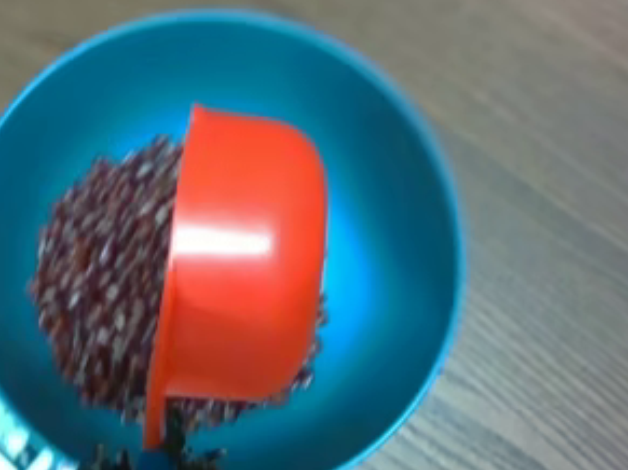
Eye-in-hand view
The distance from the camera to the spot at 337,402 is 26.6 cm.
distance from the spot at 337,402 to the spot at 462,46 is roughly 20.7 cm
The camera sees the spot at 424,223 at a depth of 25.6 cm.
